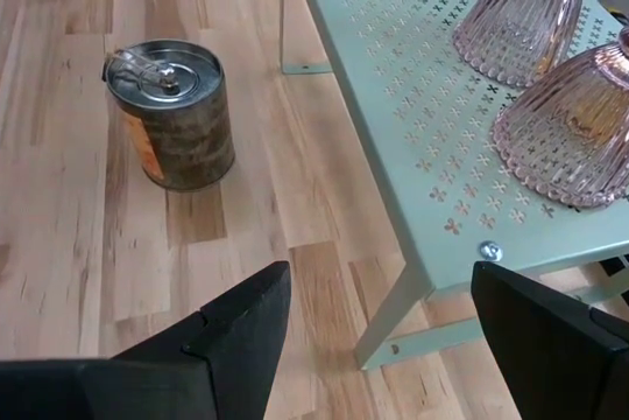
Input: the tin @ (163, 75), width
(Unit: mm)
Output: 74
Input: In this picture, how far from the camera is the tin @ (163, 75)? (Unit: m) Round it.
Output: 0.26
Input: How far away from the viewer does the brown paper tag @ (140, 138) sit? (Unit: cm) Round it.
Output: 26
